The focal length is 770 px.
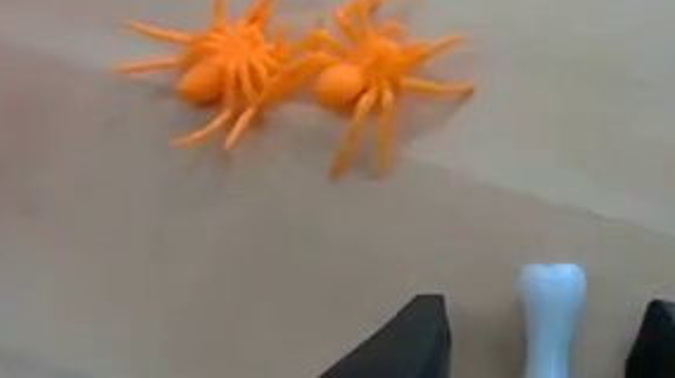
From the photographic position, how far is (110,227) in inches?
4.61

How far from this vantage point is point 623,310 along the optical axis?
3.90 inches

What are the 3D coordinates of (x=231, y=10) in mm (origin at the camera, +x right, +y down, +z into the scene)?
(-16, -28, 128)

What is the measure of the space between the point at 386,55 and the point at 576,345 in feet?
0.17

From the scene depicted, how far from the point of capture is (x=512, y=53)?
0.12m

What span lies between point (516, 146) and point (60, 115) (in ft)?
0.23

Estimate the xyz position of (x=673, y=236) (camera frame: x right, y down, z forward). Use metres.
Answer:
(0.047, 0.007, 0.102)

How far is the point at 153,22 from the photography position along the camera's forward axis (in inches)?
5.12

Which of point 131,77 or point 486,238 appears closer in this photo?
point 486,238

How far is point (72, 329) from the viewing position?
0.11 m

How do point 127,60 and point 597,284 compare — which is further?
point 127,60

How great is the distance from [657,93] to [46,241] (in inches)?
3.59

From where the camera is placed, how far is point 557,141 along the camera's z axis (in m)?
0.11

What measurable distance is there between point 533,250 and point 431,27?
4.0 centimetres

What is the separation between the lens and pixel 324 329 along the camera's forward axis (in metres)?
0.11

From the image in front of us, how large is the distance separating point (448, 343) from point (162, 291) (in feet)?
0.14

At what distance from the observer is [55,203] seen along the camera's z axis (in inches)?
4.73

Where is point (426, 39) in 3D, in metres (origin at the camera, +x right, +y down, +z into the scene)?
(0.014, -0.023, 0.121)

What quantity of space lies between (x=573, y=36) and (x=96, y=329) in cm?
8.1

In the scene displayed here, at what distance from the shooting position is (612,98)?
112 millimetres
